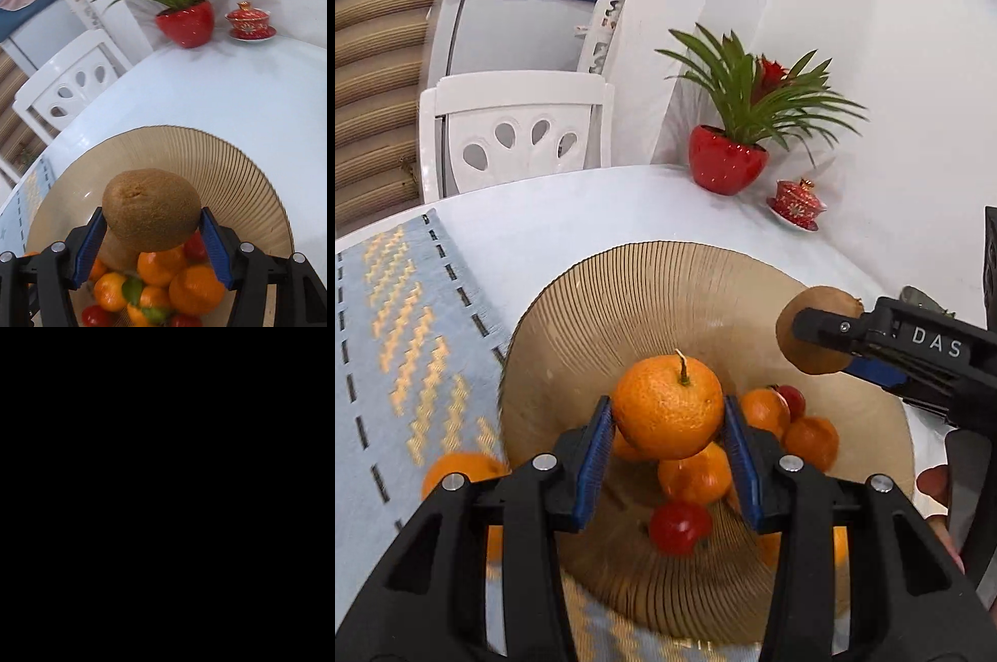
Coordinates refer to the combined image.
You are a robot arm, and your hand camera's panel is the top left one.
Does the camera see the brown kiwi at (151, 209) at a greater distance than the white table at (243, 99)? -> no
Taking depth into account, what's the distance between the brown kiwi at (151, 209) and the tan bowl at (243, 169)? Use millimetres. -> 80
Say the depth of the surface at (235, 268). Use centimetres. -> 6.5
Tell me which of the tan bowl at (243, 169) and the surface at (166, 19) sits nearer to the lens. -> tan bowl at (243, 169)
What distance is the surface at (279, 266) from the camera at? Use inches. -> 2.5
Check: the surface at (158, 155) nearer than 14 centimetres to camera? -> no
